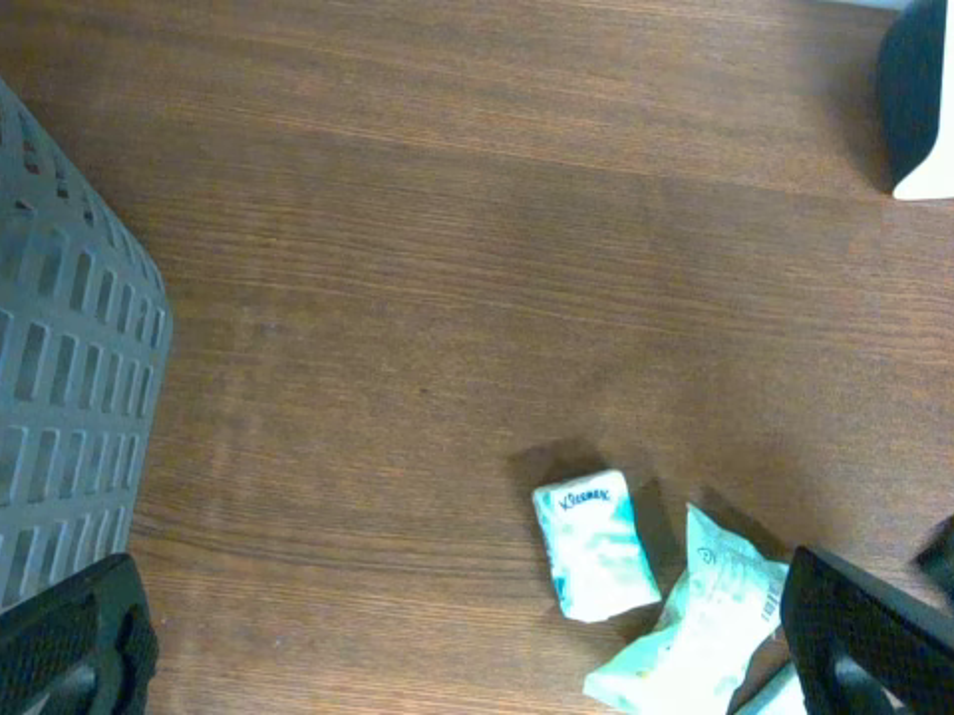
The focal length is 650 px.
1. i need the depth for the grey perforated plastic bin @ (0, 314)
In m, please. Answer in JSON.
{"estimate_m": 0.214}
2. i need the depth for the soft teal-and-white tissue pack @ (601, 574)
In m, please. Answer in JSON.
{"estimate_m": 0.352}
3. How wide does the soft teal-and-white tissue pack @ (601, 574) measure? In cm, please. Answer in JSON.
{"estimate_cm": 4.9}
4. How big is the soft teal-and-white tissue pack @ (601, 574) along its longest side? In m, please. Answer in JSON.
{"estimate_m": 0.075}
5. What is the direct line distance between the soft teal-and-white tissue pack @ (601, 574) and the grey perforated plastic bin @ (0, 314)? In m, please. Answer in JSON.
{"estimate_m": 0.298}
